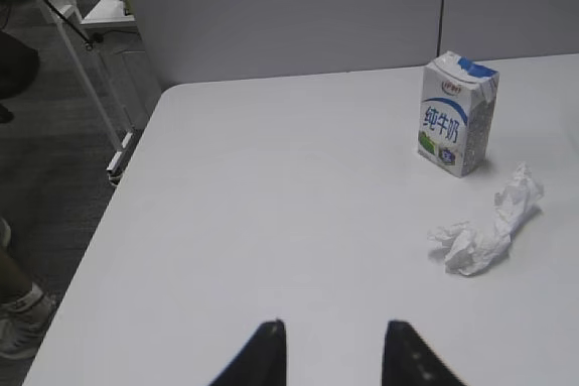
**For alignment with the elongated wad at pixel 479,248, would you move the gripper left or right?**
right

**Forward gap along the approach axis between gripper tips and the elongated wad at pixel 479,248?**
about 29.4 cm

